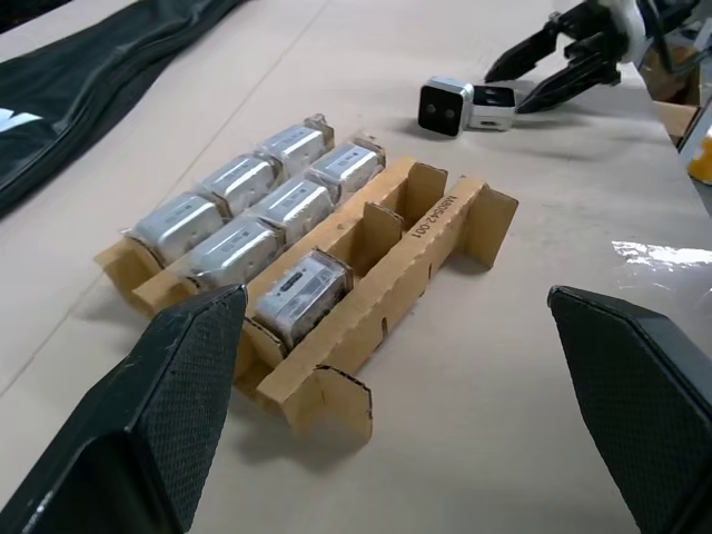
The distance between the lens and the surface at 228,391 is 9.2 centimetres.
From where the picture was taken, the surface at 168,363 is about 6.5 centimetres away.
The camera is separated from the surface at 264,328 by 18.1 centimetres.
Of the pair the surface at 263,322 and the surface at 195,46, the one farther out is the surface at 195,46.
